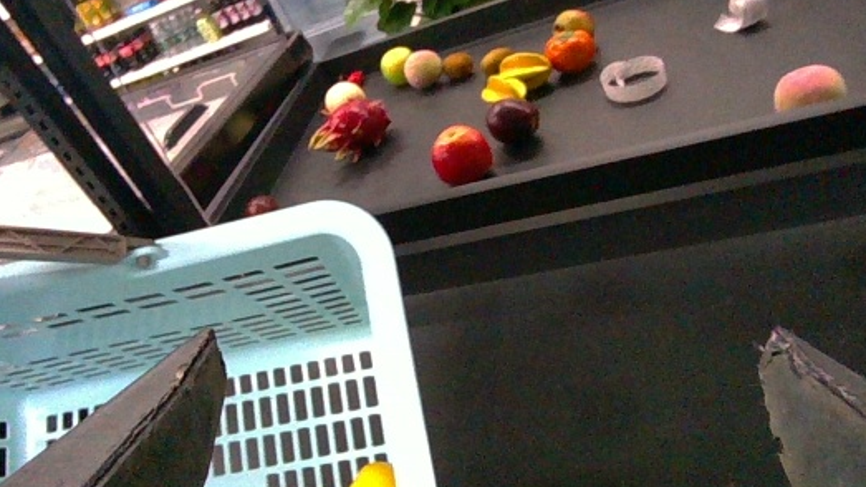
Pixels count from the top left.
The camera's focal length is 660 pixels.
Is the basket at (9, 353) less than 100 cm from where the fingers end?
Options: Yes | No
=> Yes
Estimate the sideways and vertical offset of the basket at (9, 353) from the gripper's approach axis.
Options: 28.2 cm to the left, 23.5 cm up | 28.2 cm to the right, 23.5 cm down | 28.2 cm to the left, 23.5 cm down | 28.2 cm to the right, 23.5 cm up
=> 28.2 cm to the left, 23.5 cm down
